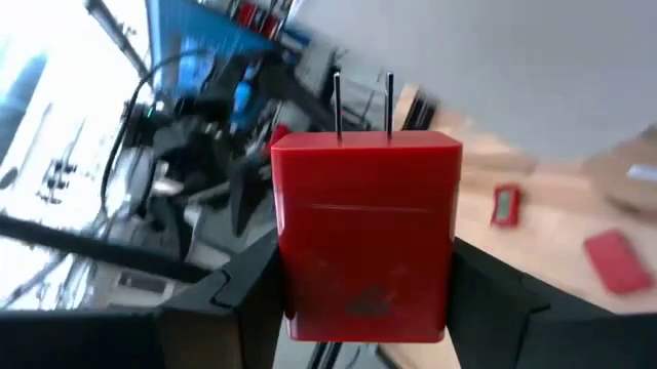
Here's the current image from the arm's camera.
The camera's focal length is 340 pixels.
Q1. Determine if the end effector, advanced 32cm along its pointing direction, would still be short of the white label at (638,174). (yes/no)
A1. No

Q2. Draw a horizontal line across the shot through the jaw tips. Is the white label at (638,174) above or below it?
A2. Above

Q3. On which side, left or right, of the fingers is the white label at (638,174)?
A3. right

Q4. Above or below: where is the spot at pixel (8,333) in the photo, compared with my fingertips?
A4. Below

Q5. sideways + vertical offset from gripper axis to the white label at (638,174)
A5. Right 30.8cm, down 5.4cm

